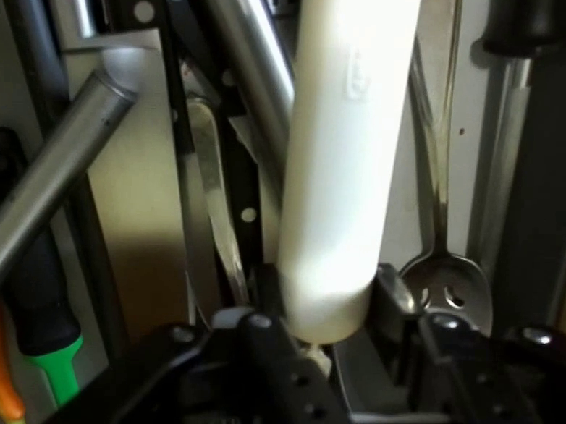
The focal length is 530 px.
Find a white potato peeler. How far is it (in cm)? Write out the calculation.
Pixel: (350, 160)
Endpoints: (285, 157), (393, 169)
Size in pixels = sqrt((393 - 285)^2 + (169 - 157)^2) = 109 px
True size: about 2.9 cm
Depth = focal length * true size / size in pixels = 530 * 2.9 / 109 = 14.1 cm
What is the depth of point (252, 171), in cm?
23.9
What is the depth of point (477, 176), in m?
0.274
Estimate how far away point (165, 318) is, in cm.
26.0
